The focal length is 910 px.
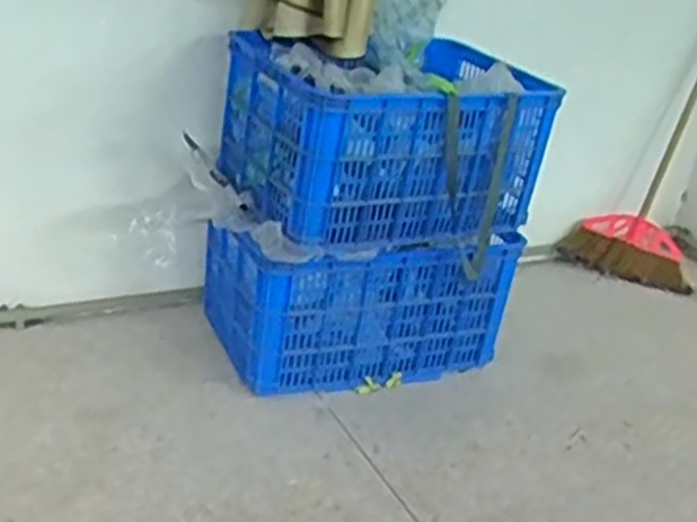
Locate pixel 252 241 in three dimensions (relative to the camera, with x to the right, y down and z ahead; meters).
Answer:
(-0.187, -0.037, 1.773)

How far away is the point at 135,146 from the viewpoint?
1842 millimetres

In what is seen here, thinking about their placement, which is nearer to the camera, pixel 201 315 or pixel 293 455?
pixel 293 455

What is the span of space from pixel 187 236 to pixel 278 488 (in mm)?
715

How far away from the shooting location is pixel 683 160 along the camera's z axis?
2507 mm

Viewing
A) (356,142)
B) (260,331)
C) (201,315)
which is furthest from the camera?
(201,315)

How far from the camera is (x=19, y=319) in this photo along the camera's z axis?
1.98 meters

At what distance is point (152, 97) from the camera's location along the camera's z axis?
5.876 ft

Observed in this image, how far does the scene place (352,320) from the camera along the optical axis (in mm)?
1858

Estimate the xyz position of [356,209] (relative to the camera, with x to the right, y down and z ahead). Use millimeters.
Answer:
(15, -98, 1718)

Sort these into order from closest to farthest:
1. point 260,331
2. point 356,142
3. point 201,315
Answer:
point 356,142 → point 260,331 → point 201,315

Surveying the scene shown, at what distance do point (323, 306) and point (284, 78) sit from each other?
45.1cm

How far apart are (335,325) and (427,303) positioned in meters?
0.20

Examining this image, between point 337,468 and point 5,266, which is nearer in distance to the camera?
point 337,468

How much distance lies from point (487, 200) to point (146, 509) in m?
0.88

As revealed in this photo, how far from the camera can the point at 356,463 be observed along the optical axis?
1.71 metres

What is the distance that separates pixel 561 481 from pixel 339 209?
0.67 metres

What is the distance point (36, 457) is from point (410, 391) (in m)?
0.78

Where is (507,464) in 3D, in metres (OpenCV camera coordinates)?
(0.303, 0.389, 1.752)

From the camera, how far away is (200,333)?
2.04 metres

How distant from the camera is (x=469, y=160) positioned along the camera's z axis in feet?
5.83

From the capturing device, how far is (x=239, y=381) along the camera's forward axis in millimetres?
1909
